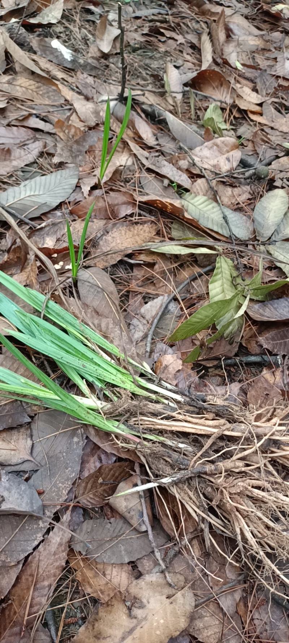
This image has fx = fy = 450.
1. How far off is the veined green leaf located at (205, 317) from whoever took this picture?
21.2 in
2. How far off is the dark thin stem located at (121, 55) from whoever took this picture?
27.6 in
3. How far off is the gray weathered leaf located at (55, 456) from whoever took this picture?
20.0 in
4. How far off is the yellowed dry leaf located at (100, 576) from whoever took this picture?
18.3 in
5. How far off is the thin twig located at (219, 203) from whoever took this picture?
26.6 in
